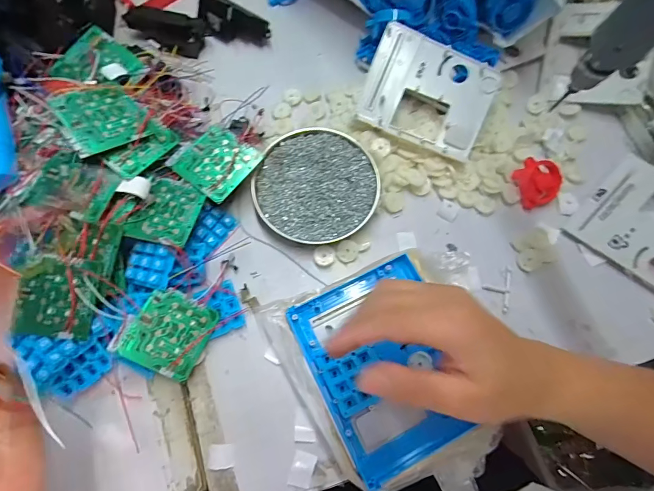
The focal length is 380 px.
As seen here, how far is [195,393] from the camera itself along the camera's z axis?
36.9 cm

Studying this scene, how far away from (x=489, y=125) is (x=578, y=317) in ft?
0.796

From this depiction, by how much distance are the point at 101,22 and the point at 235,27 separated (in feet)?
0.544

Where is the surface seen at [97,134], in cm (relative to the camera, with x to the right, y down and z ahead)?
(-21.9, -10.6, 35.8)

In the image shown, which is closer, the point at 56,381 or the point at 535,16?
the point at 56,381

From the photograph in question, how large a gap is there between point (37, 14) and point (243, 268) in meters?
0.364

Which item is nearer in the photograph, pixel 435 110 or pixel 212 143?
pixel 212 143

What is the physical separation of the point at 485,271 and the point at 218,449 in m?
0.327

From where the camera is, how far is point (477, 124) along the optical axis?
43.1 cm

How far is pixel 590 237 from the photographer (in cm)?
41.6

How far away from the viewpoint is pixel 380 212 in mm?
428

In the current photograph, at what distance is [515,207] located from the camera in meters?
0.432

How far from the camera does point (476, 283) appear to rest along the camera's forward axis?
407 millimetres

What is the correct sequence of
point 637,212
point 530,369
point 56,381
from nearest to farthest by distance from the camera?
point 530,369 → point 56,381 → point 637,212

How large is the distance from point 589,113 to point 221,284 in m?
0.488

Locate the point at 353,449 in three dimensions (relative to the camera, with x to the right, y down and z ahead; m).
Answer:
(0.022, 0.173, 0.317)

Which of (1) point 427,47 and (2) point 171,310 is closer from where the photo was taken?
(2) point 171,310

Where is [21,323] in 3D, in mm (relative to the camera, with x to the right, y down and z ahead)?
(-276, 70, 338)

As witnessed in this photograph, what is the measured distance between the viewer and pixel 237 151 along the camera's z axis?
15.96 inches

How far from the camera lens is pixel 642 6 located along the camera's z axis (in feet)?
0.706

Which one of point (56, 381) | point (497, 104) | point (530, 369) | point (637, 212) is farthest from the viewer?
point (497, 104)

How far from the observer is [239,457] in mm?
354

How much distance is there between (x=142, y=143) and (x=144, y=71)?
0.319 feet
